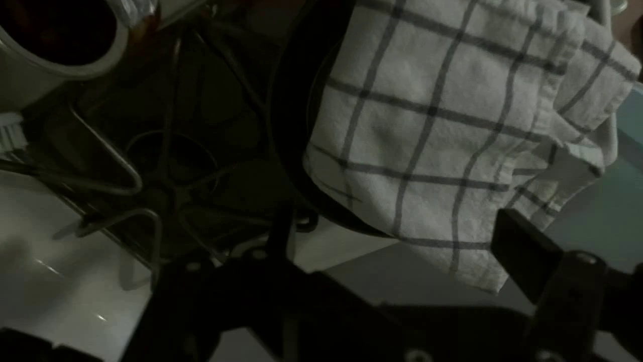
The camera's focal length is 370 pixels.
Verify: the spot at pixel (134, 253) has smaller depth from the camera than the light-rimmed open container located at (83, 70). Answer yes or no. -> No
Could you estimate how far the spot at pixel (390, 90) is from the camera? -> That's 0.182m.
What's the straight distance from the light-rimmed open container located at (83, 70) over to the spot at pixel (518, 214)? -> About 0.253m.
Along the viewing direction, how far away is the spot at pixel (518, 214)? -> Around 0.148m.
